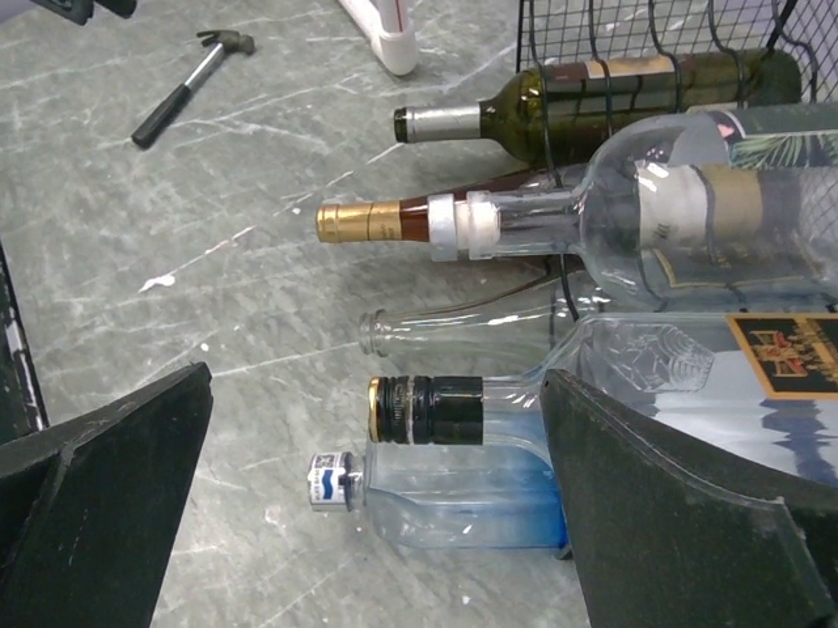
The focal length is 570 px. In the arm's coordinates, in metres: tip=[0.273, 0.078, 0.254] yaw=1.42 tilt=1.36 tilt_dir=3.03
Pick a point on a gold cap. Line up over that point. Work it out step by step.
Gold cap: pixel (358, 221)
Going straight down, the gripper lands at: (430, 496)
Offset right in the picture ≈ -0.049 m
Offset up in the picture ≈ 0.196 m
Picture right, in the arm's axes = (cos(yaw), sin(yaw)) = (cos(1.42), sin(1.42)) = (0.150, 0.989)
Picture up, in the arm's axes = (-sin(yaw), cos(yaw)) = (-0.989, 0.150)
Move = offset right · picture right + offset up · picture up = -0.049 · (0.150, 0.989) + 0.196 · (-0.989, 0.150) = (-0.201, -0.019) m
Goal = tip + move = (0.273, 0.078) + (-0.201, -0.019) = (0.072, 0.059) m
Distance to move = √((-0.201)² + (-0.019)²) = 0.202 m
Lined up before moving (within 0.02 m)? 0.202 ≥ 0.02, so no
